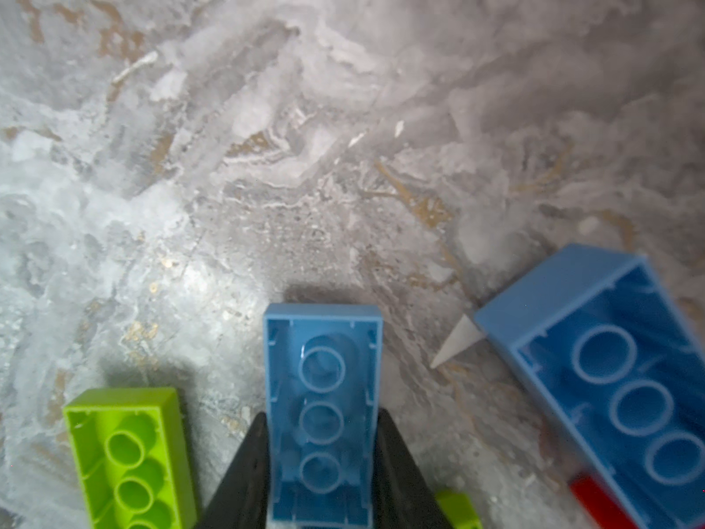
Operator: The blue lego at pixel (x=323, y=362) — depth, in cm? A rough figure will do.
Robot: It's 9 cm away.
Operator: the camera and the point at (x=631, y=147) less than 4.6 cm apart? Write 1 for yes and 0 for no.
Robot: 0
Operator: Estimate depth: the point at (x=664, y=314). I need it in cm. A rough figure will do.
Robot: Maybe 7 cm.
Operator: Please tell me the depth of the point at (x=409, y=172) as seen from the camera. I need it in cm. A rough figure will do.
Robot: Approximately 9 cm.
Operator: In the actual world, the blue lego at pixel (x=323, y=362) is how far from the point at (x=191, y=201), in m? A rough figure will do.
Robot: I get 0.06 m.
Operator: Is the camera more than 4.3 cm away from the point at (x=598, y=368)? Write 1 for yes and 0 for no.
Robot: 1
